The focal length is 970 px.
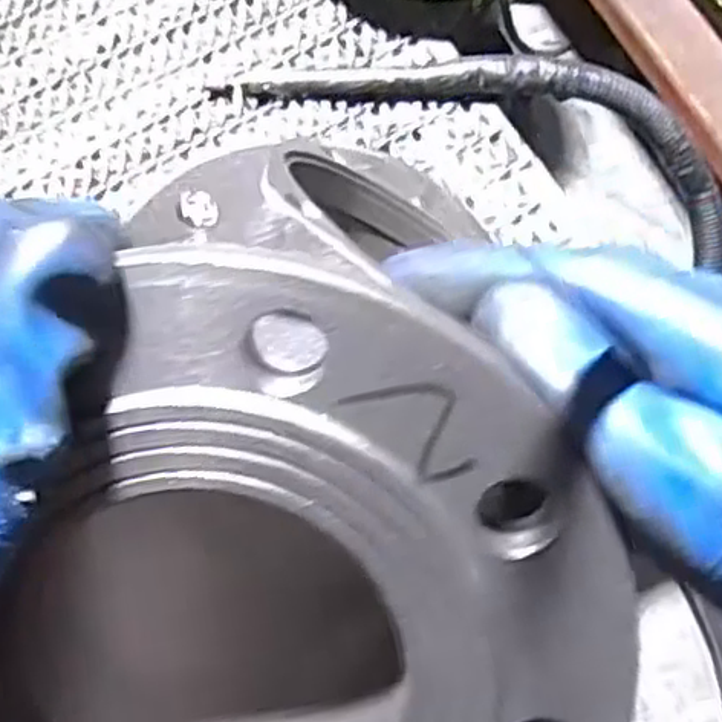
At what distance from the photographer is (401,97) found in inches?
24.35

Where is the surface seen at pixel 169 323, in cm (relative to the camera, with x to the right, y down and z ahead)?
(-4.5, -0.9, 22.4)

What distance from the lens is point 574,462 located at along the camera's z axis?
231 millimetres

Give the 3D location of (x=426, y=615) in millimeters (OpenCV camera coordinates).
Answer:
(16, 63, 243)

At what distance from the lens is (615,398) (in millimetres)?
229

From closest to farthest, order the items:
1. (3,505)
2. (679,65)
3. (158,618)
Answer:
1. (3,505)
2. (158,618)
3. (679,65)

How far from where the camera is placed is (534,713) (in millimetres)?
255

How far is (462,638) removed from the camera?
0.246m

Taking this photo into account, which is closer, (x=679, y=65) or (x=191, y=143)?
(x=191, y=143)

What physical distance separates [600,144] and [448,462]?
670mm

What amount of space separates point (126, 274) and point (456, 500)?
0.095m

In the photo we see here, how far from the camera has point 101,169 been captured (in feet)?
1.959

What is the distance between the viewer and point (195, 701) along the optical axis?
0.330 metres

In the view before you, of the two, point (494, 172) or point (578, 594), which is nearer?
point (578, 594)

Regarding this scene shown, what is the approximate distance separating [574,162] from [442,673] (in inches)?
25.97

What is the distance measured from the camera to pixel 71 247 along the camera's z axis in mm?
206

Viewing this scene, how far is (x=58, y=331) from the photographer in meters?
0.208

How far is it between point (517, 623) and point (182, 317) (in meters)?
0.114

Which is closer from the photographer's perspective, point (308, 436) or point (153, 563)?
point (308, 436)

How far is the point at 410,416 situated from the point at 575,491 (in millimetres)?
43

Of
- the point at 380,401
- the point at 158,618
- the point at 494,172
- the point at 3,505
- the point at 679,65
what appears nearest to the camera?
the point at 3,505

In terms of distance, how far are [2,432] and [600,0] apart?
0.662m

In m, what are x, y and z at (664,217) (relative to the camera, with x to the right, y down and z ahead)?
(0.247, -0.117, 0.810)
